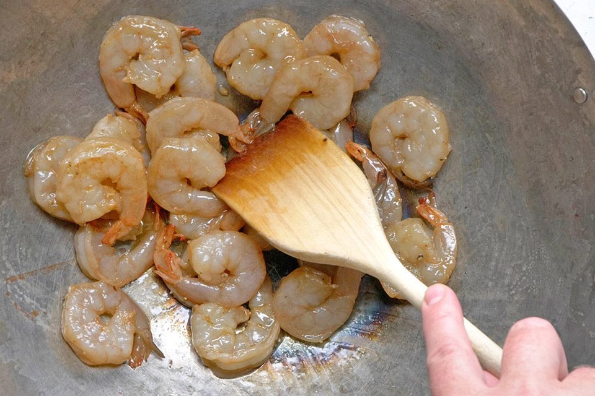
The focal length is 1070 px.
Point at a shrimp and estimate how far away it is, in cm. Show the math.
Location: (211, 268)
Endpoints: (153, 262), (264, 273)
Apparent span = √((264 - 153)² + (273 - 262)²) = 112 px
Physical span ≈ 6.0 cm
Distance = focal length × physical span / apparent span = 1070 × 6.0 / 112 = 57.3 cm
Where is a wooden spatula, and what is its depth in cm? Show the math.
Location: (321, 210)
Endpoints: (248, 148), (500, 362)
Apparent span = √((500 - 248)² + (362 - 148)²) = 331 px
Physical span ≈ 17.1 cm
Distance = focal length × physical span / apparent span = 1070 × 17.1 / 331 = 55.3 cm
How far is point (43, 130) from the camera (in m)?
0.558
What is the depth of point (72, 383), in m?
0.547
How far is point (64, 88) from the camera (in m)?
0.558
